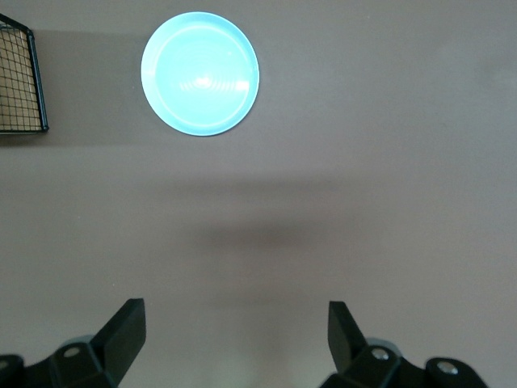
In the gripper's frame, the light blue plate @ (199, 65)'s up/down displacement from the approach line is 23 centimeters up.
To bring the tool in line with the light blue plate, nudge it left.
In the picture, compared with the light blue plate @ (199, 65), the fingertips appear lower.
